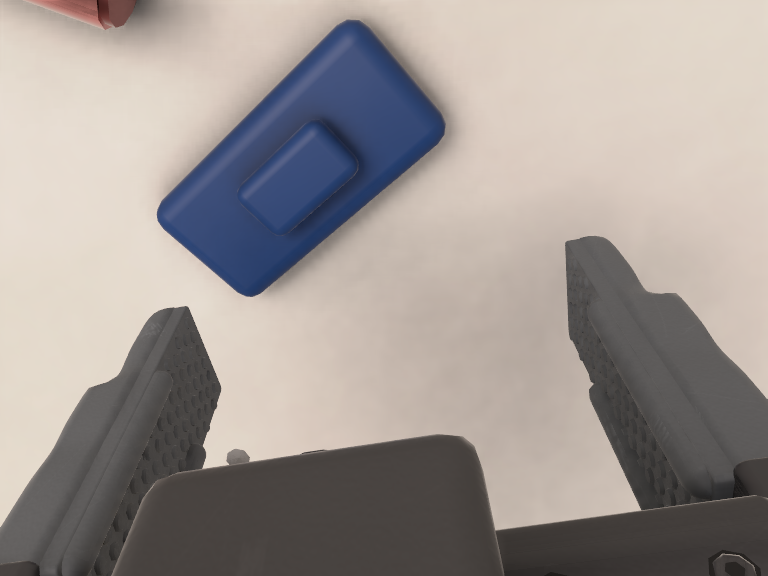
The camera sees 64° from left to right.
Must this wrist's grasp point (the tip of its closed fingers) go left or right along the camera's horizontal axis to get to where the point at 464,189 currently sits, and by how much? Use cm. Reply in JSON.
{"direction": "right", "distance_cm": 2.7}

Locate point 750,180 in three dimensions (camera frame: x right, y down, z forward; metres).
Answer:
(0.117, -0.034, 0.195)

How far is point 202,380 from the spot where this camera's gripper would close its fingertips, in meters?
0.048

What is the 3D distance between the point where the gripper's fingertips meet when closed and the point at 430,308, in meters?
0.065

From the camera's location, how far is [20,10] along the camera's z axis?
0.172m

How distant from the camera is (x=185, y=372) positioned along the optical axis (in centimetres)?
14.5

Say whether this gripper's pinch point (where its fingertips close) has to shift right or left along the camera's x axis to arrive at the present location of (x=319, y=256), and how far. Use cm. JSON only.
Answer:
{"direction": "left", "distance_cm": 2.2}

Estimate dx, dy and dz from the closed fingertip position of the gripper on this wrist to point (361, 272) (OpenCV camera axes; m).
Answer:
(-0.007, -0.013, 0.055)

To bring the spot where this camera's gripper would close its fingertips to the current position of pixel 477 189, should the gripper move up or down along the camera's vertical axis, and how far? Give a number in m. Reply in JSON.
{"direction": "up", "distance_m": 0.040}

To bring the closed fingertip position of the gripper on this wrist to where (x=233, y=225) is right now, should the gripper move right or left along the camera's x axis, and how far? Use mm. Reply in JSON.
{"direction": "left", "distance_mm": 47}

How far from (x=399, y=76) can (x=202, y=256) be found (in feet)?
0.276

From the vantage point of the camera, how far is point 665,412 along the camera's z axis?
95 millimetres

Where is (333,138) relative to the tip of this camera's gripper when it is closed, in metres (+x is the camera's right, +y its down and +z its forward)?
(-0.014, -0.050, 0.012)

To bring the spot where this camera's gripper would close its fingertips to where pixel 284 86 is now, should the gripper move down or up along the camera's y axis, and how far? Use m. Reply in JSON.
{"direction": "up", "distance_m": 0.065}

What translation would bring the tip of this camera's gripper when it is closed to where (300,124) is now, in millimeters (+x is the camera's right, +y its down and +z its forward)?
(-23, -55, 17)

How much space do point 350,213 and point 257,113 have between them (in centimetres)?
4.0

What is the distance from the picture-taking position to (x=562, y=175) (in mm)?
195

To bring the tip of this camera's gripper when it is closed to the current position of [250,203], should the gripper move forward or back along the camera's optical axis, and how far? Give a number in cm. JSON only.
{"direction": "forward", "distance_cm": 1.9}

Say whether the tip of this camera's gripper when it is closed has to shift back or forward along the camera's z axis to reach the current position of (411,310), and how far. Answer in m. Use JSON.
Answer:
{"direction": "forward", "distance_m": 0.063}

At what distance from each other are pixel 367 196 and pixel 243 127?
41 mm
